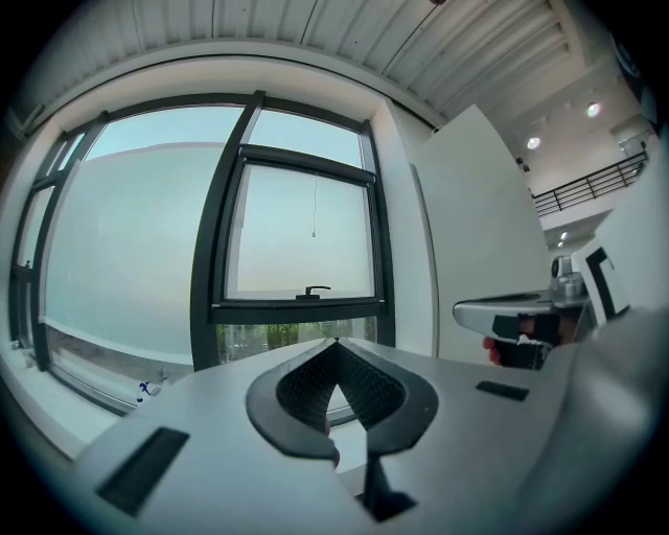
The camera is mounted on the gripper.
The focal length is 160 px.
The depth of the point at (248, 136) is 733 millimetres.
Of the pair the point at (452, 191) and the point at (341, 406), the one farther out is the point at (341, 406).
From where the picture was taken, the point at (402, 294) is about 786 millimetres away.
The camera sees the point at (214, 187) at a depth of 576 millimetres.
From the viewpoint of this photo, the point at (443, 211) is 561 millimetres away.
